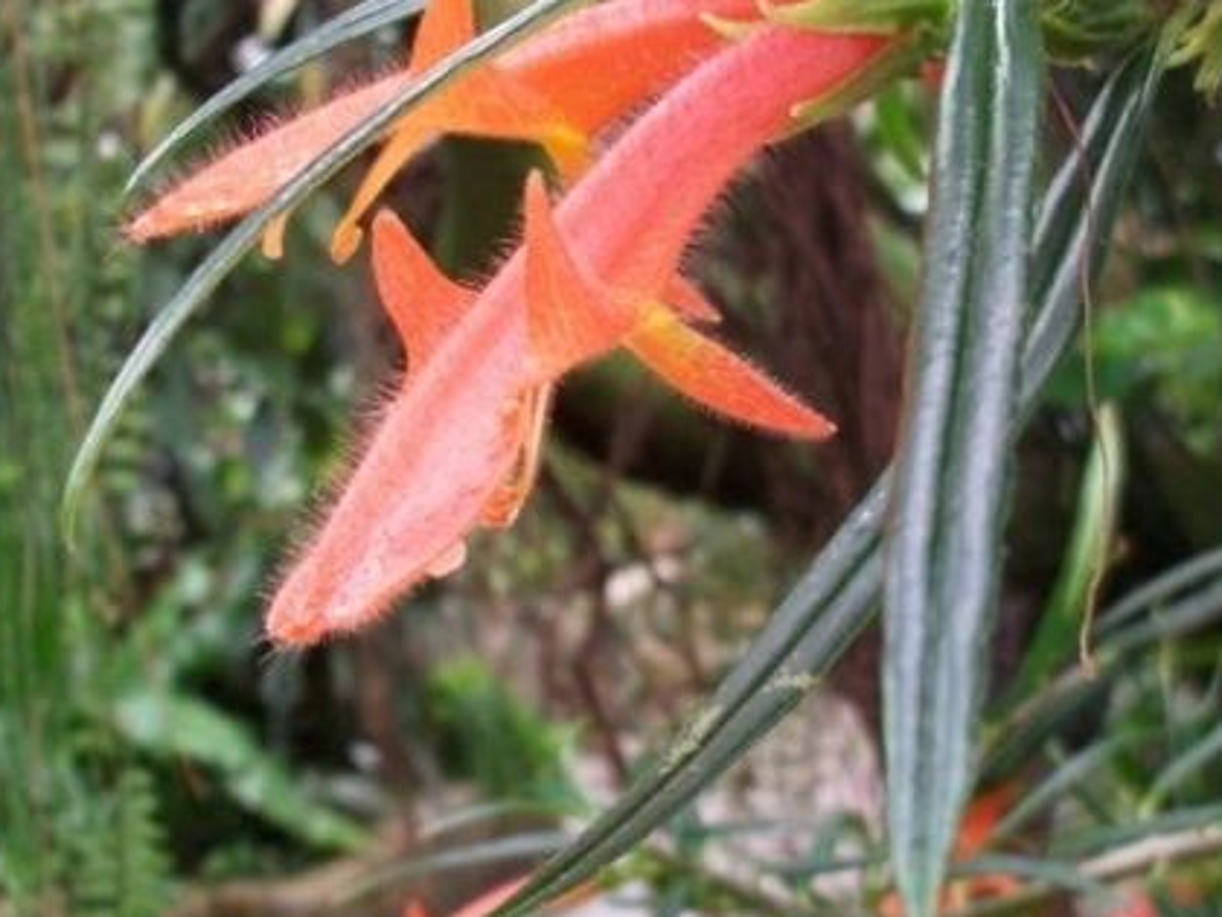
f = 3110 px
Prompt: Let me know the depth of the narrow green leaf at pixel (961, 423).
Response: It's roughly 9.5 in from the lens.

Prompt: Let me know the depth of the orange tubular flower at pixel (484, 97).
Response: It's roughly 10.9 in from the lens.

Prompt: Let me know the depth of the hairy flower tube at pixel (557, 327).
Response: It's roughly 10.2 in from the lens.

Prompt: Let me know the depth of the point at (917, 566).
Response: It's roughly 9.1 in from the lens.

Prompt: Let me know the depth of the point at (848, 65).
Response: It's roughly 11.1 in from the lens.

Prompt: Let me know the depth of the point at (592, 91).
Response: It's roughly 11.5 in from the lens.

